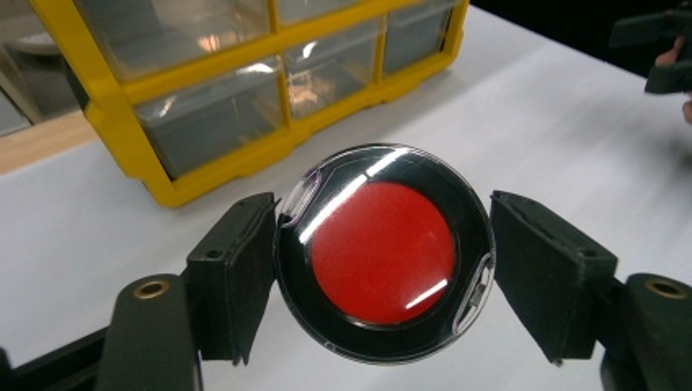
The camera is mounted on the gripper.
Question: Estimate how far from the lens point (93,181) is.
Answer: Point (93,181) sits about 33.1cm away.

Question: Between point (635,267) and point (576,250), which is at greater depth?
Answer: My answer is point (635,267).

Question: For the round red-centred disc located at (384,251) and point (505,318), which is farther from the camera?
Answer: Point (505,318) is farther.

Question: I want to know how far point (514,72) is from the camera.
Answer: Close to 47.5cm.

